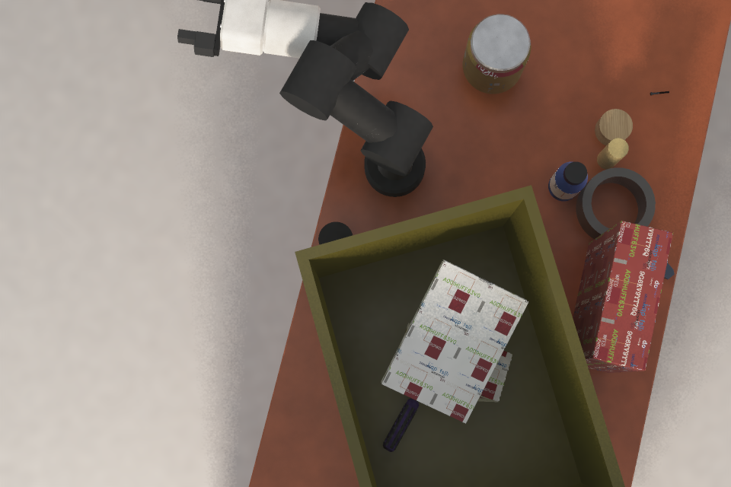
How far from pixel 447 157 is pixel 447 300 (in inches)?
10.36

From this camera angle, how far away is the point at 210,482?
6.841 feet

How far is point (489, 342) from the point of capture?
135.7 centimetres

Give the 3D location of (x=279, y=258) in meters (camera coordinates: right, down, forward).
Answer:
(-0.174, 0.030, 2.144)

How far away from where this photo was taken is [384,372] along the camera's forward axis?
4.848 ft

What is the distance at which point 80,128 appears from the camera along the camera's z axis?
218.6 centimetres

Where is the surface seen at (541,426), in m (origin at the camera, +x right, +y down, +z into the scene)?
(0.244, 0.254, 1.465)

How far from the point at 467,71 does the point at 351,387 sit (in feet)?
1.56

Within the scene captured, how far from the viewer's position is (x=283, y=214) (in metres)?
2.16

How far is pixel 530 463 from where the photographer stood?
4.784 ft

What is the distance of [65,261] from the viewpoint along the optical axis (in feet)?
7.05

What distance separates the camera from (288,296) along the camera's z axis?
2133mm

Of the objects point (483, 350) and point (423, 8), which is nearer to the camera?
point (483, 350)

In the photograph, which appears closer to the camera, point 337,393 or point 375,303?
point 337,393

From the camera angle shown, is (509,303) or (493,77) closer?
(509,303)

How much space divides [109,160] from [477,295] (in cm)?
109.2

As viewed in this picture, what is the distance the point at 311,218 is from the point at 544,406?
2.699 feet

